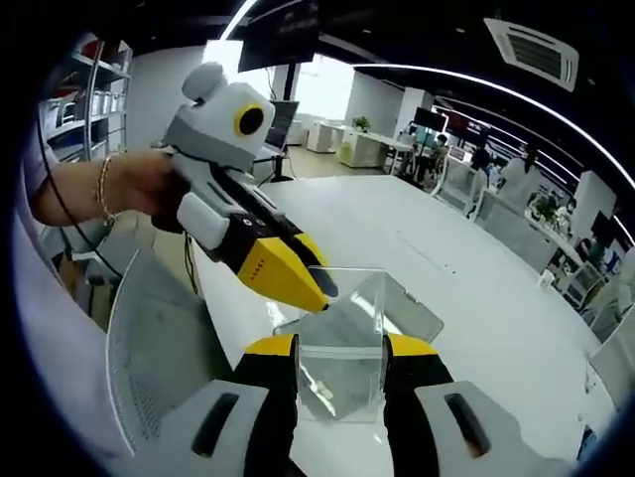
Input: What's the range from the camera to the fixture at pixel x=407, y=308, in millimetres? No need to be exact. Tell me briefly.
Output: Estimated at 341 mm.
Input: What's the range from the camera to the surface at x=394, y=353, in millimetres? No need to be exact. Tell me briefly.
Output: Estimated at 84 mm.
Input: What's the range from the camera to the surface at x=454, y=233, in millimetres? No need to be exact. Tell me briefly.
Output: Estimated at 796 mm.
